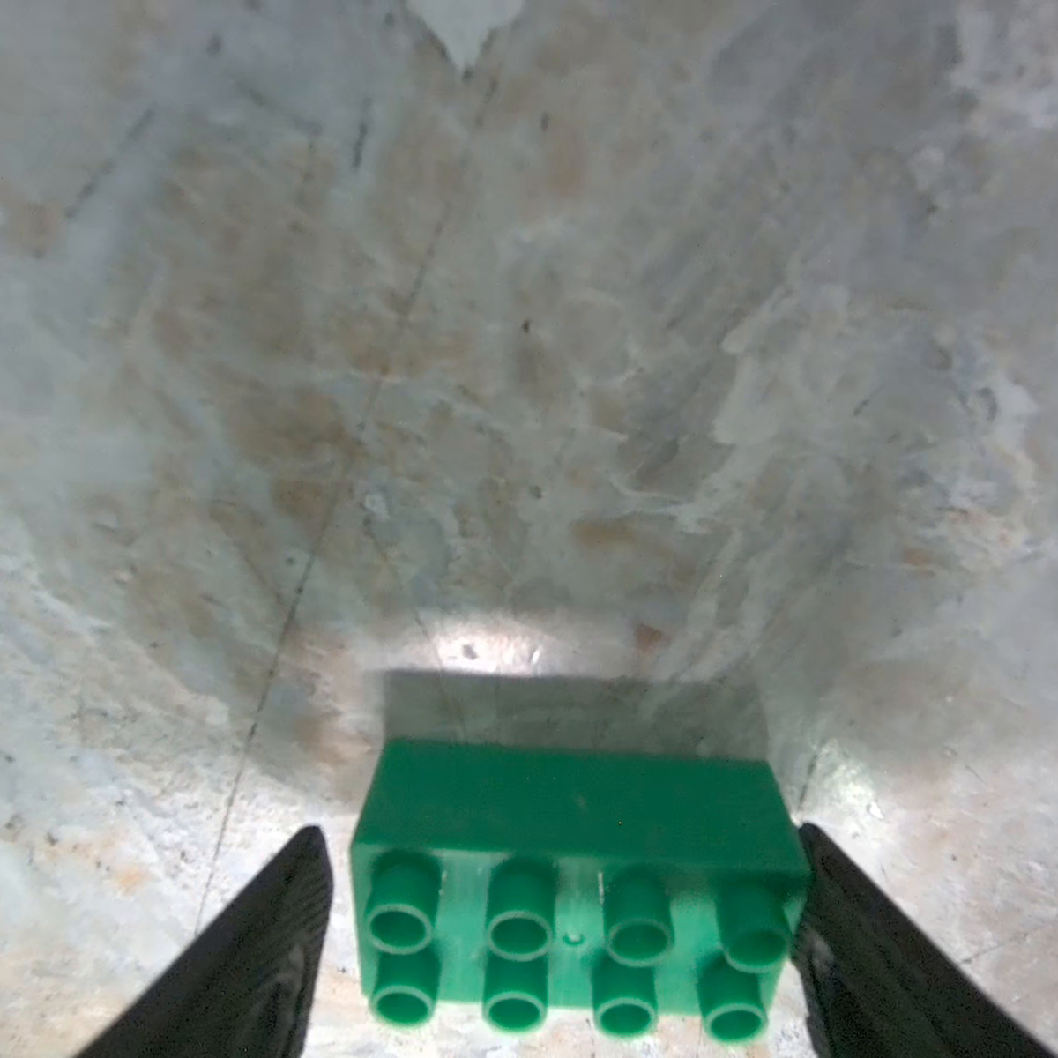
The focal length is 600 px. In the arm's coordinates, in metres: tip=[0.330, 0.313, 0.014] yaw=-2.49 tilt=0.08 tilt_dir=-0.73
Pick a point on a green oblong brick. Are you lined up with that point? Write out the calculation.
Green oblong brick: at (572, 915)
Where the gripper would land: (550, 861)
Error right in the picture ≈ 0.004 m
Error up in the picture ≈ 0.003 m
Picture right, in the arm's axes = (cos(yaw), sin(yaw)) = (cos(-2.49), sin(-2.49)) = (-0.795, -0.606)
Picture up, in the arm's axes = (-sin(yaw), cos(yaw)) = (0.606, -0.795)
Move = error right × picture right + error up × picture up = 0.004 × (-0.795, -0.606) + 0.003 × (0.606, -0.795) = (-0.001, -0.005) m
Target = tip + move = (0.330, 0.313) + (-0.001, -0.005) = (0.329, 0.308) m
Distance to move = √((-0.001)² + (-0.005)²) = 0.005 m
Lined up (within 0.02 m)? 0.005 < 0.02, so yes
